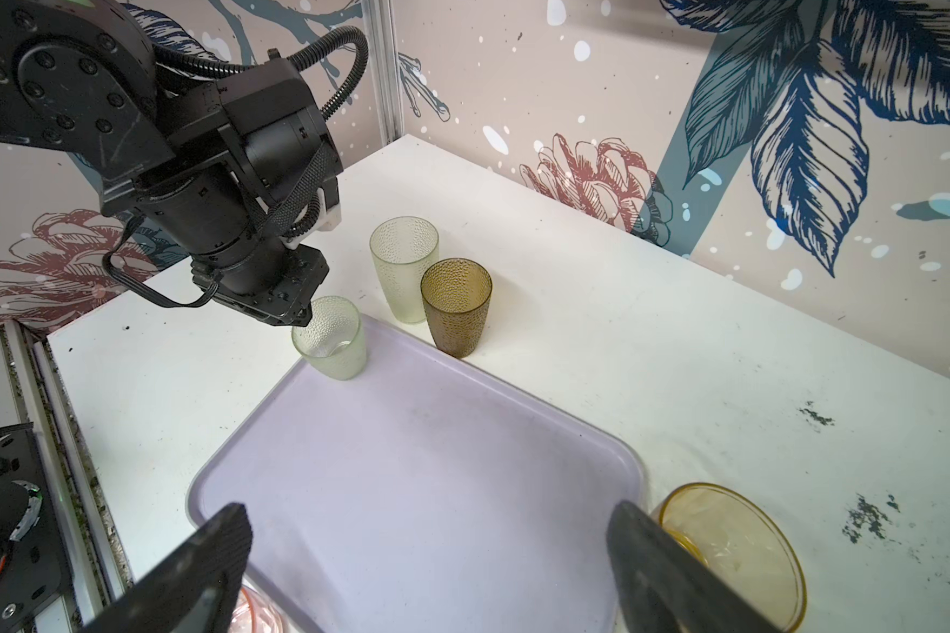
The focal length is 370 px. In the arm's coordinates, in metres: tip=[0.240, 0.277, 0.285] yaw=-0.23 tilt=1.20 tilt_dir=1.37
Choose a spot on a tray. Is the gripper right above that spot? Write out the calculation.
Tray: at (429, 495)
Where the gripper would land: (448, 613)
Offset right in the image ≈ -0.015 m
Offset up in the image ≈ 0.085 m
Image right, in the arm's axes = (cos(yaw), sin(yaw)) = (cos(-0.23), sin(-0.23)) = (0.974, -0.228)
Image up, in the arm's axes = (-sin(yaw), cos(yaw)) = (0.228, 0.974)
Move = offset right × image right + offset up × image up = -0.015 × (0.974, -0.228) + 0.085 × (0.228, 0.974) = (0.005, 0.086) m
Goal = tip + move = (0.240, 0.277) + (0.005, 0.086) = (0.245, 0.363) m
Distance to move = √(0.005² + 0.086²) = 0.086 m
Lined up (within 0.02 m)? 0.086 ≥ 0.02, so no
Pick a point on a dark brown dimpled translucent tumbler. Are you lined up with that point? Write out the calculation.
Dark brown dimpled translucent tumbler: at (457, 281)
Where the gripper would land: (448, 613)
Offset right in the image ≈ 0.024 m
Offset up in the image ≈ 0.286 m
Image right, in the arm's axes = (cos(yaw), sin(yaw)) = (cos(-0.23), sin(-0.23)) = (0.974, -0.228)
Image up, in the arm's axes = (-sin(yaw), cos(yaw)) = (0.228, 0.974)
Move = offset right × image right + offset up × image up = 0.024 × (0.974, -0.228) + 0.286 × (0.228, 0.974) = (0.089, 0.273) m
Goal = tip + move = (0.240, 0.277) + (0.089, 0.273) = (0.329, 0.550) m
Distance to move = √(0.089² + 0.273²) = 0.287 m
Lined up (within 0.02 m)? 0.287 ≥ 0.02, so no
